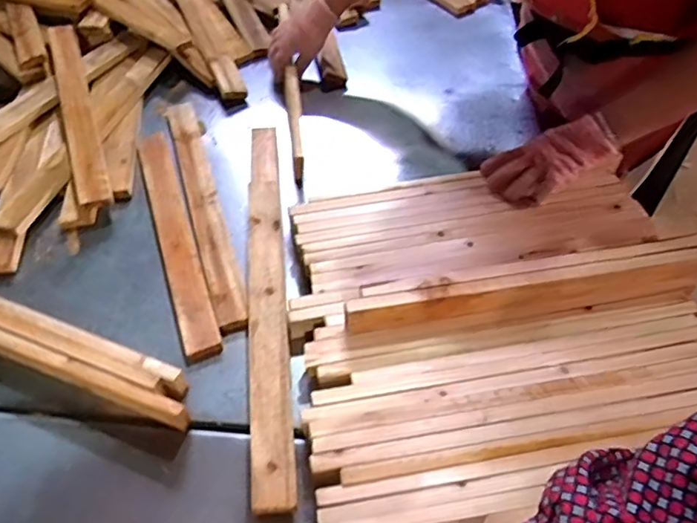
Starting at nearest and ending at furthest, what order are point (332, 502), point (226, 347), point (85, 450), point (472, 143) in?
point (332, 502) < point (85, 450) < point (226, 347) < point (472, 143)

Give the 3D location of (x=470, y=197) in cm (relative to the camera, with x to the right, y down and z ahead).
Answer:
(17.9, -9.3, 81.6)

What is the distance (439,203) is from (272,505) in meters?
0.464

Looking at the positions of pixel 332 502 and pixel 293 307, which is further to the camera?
pixel 293 307

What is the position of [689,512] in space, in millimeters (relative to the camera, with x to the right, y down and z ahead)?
(209, 154, 349)

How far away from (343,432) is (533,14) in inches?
26.40

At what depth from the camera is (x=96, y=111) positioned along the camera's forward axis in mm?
934

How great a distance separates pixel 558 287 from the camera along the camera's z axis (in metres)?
0.684

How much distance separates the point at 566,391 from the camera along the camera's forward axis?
2.095ft

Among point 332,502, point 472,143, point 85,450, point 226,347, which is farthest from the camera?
point 472,143

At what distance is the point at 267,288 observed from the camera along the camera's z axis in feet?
2.404

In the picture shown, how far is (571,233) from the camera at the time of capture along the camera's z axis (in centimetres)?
77.8

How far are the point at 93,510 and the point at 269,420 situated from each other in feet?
0.713

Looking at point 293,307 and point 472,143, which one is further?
point 472,143

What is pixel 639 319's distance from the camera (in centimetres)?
69.9

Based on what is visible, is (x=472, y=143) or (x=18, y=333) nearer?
(x=18, y=333)

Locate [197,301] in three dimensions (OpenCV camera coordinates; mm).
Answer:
(-207, 55, 738)

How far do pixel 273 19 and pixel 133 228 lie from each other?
1.895 feet

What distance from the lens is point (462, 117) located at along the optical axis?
1005mm

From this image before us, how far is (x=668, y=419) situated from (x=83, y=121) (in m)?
0.943

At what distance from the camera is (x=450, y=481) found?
1.915 ft

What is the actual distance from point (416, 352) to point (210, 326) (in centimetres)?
27.0

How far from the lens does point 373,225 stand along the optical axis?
79.6cm
